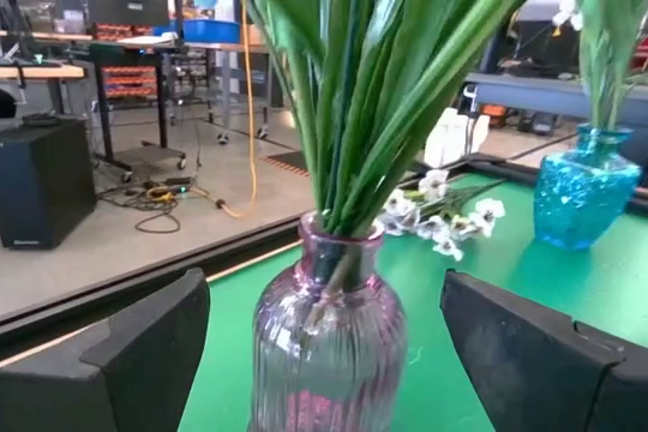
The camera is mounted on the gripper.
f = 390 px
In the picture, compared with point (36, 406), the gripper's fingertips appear higher.
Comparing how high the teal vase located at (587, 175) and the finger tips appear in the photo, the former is higher.
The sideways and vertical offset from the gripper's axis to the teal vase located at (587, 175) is 273 mm right and 32 mm down.
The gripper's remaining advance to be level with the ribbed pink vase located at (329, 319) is 12 mm.
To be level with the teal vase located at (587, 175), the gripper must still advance 269 mm.
